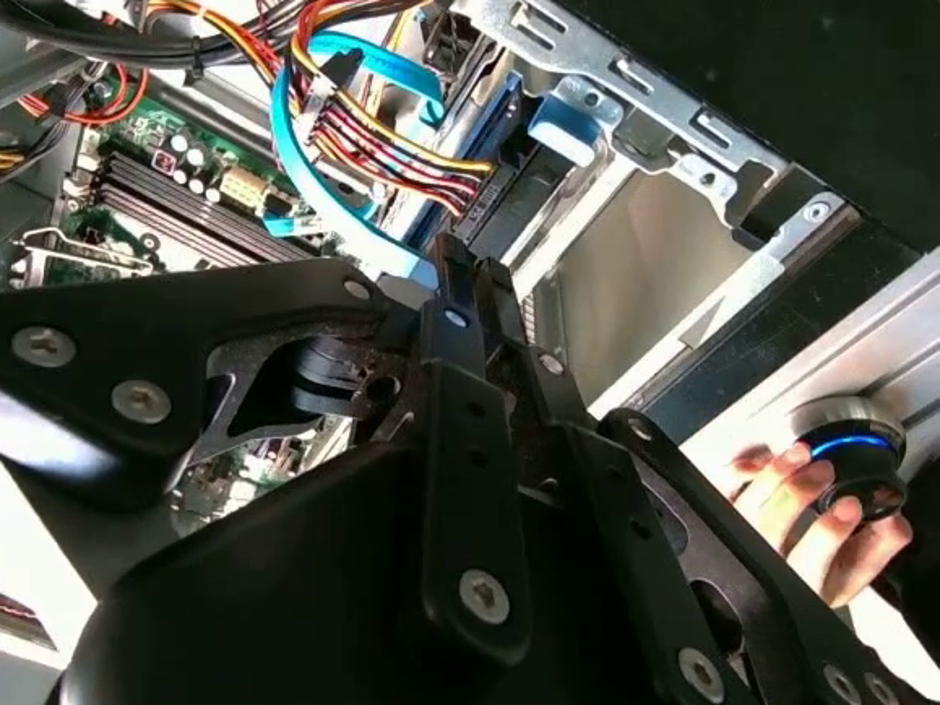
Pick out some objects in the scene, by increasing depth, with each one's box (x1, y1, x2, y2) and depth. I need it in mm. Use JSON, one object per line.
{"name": "blue flat cable", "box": [271, 67, 438, 289], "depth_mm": 151}
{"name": "blue flat cable", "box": [308, 31, 445, 123], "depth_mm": 200}
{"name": "blue flat cable", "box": [263, 203, 378, 239], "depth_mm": 297}
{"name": "green motherboard", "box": [101, 97, 297, 198], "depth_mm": 323}

